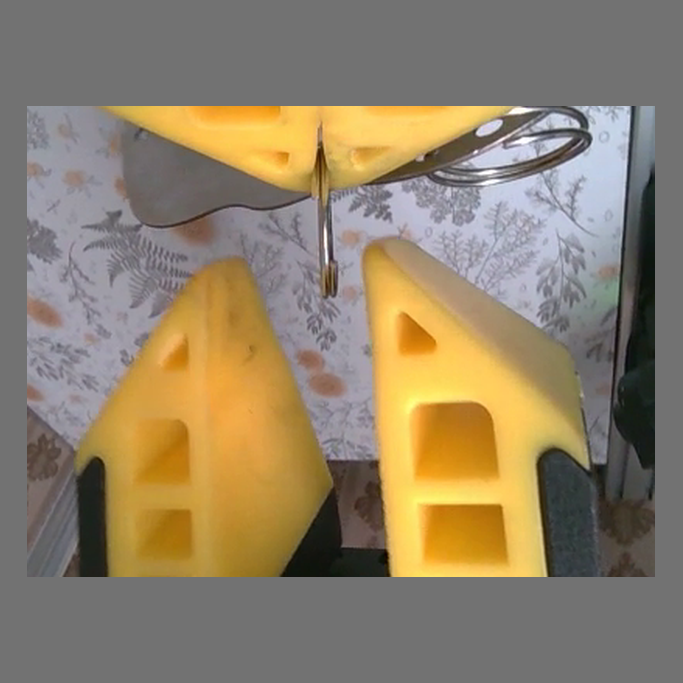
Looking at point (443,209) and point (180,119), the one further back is point (443,209).
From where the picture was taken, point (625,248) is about 44.1 cm away.
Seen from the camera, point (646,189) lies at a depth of 40.3 cm.
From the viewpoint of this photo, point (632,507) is 67.0 cm away.
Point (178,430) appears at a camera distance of 10.0 cm.
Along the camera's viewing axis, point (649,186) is 39.9 cm out.
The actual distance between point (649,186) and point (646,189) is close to 0.5 cm.
